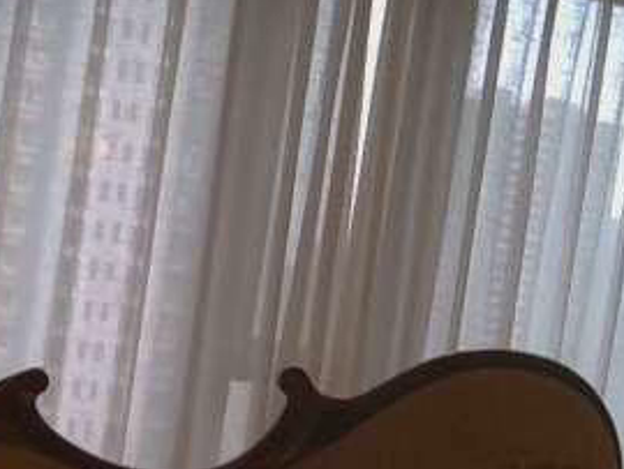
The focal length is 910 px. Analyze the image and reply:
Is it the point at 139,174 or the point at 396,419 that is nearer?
the point at 396,419

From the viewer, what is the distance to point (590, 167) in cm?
287.7

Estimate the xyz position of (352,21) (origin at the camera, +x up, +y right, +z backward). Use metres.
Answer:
(0.586, 0.103, -2.693)

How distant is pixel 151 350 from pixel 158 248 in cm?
27.8

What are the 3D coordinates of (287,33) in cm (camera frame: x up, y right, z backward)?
(54.7, -7.5, -262.7)

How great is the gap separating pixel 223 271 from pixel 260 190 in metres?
0.25

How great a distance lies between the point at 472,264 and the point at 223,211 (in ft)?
2.49

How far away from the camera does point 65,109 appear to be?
2.43m

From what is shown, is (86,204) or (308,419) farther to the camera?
(86,204)

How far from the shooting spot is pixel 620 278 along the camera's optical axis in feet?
9.42

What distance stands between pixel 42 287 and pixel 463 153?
4.164ft

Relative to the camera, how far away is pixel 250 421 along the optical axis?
2508 mm

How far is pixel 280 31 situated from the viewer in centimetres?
262.2

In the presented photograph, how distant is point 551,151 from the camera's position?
284.9 centimetres

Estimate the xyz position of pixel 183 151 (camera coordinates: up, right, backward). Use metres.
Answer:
(0.224, -0.353, -2.513)

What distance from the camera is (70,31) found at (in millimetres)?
2451

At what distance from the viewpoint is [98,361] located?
2.40 m

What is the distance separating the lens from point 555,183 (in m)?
2.84

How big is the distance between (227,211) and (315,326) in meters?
0.41

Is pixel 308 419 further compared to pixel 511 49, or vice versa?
pixel 511 49

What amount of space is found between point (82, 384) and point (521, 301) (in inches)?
51.50
